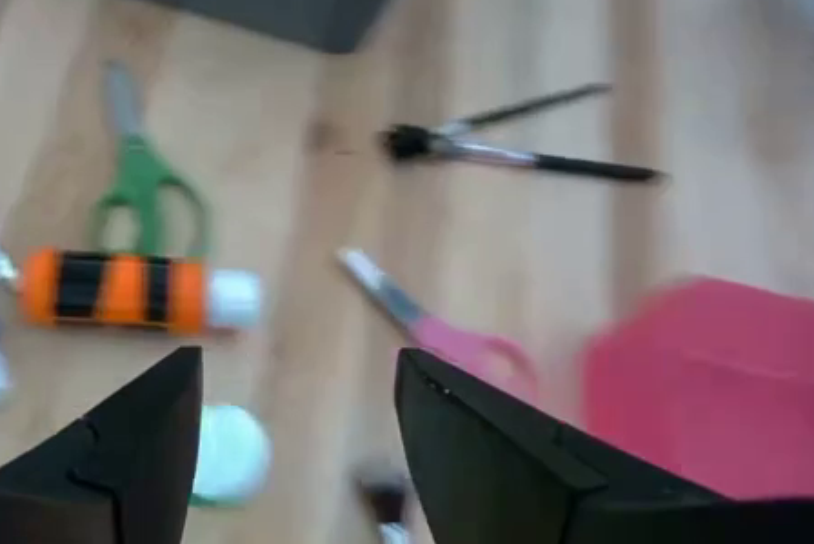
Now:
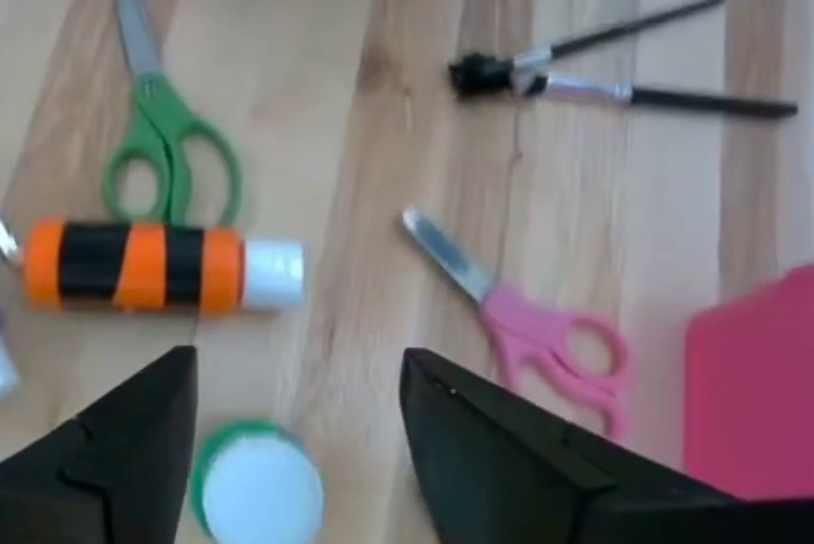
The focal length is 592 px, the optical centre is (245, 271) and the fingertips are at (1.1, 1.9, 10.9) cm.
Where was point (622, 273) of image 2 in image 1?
[525, 306]
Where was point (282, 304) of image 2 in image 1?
[241, 323]
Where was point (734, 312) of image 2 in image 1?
[624, 334]
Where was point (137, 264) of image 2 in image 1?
[118, 288]
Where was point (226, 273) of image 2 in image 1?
[194, 298]
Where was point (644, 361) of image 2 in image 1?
[546, 379]
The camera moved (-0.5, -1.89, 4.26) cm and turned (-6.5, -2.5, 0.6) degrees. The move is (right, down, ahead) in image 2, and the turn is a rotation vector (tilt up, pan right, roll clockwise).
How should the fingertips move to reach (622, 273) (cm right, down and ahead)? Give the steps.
In image 1: (525, 306)
Lens distortion: small
Without the rotation = (525, 306) rotated by (6.5, 2.5, -0.6) degrees = (557, 236)
Parallax in x = 557 - 622 = -65 px
Pixels from centre = 557 - 245 = 312 px
Depth = (focal length · move right - pixels from centre · move ahead) / parallax = (592 · (-0.5) - 312 · 4.26) / (-65) = (-296 - 1329.12) / (-65) = -1625.12 / (-65) = 25.0 cm
Right of the camera ≈ 16.1 cm
Down from the camera ≈ 0.1 cm
From the fingertips = (right, down, depth) - fingertips = (16.1, 0.1, 25.0) - (1.1, 1.9, 10.9) = (15.0, -1.8, 14.1) cm
Would the fingertips close on that exact spot? no
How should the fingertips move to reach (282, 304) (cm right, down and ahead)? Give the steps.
In image 1: (241, 323)
Lens distortion: small
Without the rotation = (241, 323) rotated by (6.5, 2.5, -0.6) degrees = (267, 256)
Parallax in y = 256 - 304 = -48 px
Pixels from centre = 256 - 271 = -15 px
Depth = (focal length · move down - pixels from centre · move ahead) / parallax = (592 · (-1.89) - (-15) · 4.26) / (-48) = (-1118.88 - (-63.9)) / (-48) = -1054.98 / (-48) = 22.0 cm
Right of the camera = (x - centre x) · depth / focal length = (282 - 245) · 22.0 / 592 = 1.4 cm
Down from the camera = (y - centre y) · depth / focal length = (304 - 271) · 22.0 / 592 = 1.2 cm
From the fingertips = (right, down, depth) - fingertips = (1.4, 1.2, 22.0) - (1.1, 1.9, 10.9) = (0.3, -0.7, 11.1) cm
Would the fingertips close on that exact spot? no
